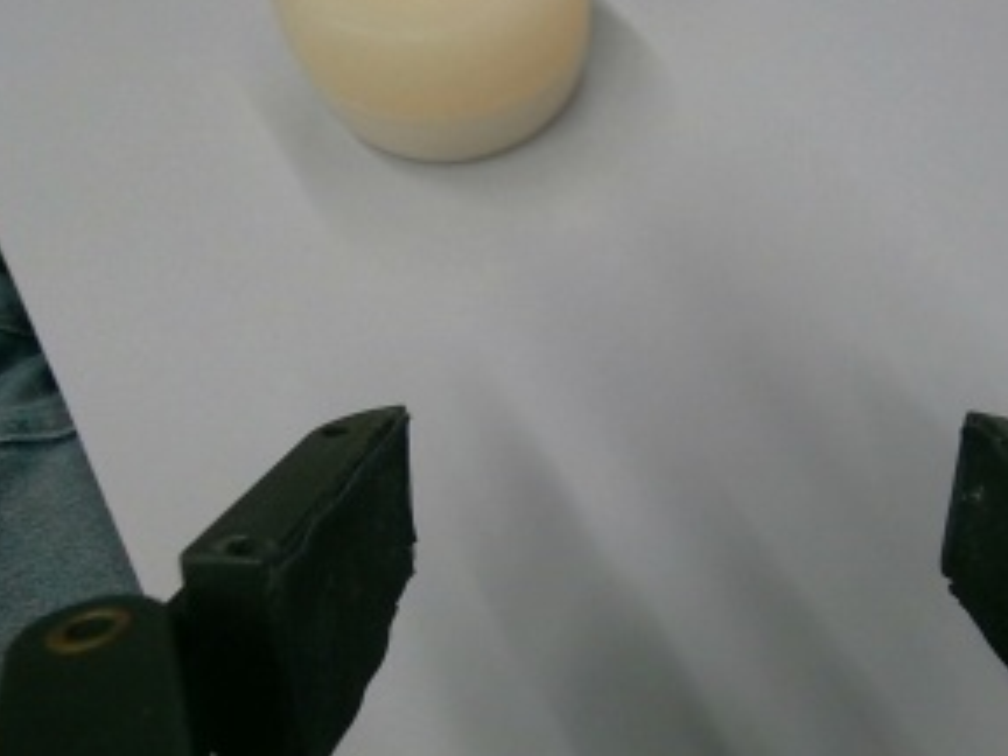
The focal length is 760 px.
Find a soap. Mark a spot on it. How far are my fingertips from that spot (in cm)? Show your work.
Where the fingertips would meet: pixel (664, 439), depth ≈ 11.2 cm
Soap: pixel (439, 54), depth ≈ 14.5 cm
Ahead = object depth − fingertip depth = 14.5 − 11.2 = 3.3 cm
Right of the fingertips ≈ -4.0 cm
Down from the fingertips ≈ -7.2 cm
Distance = √(ahead² + right² + down²) = √(3.3² + (-4.0)² + (-7.2)²) = 8.9 cm
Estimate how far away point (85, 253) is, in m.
0.169
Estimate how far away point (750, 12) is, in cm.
19.0
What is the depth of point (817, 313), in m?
0.161
